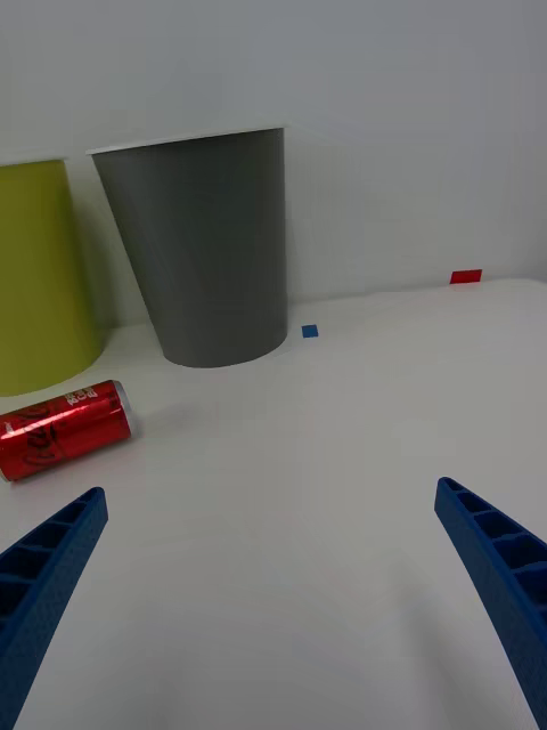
The width of the gray bin at [205, 251] is 17 centimeters.
Comparing the light green bin at [40, 278] with the red can, the object at greater depth is the light green bin.
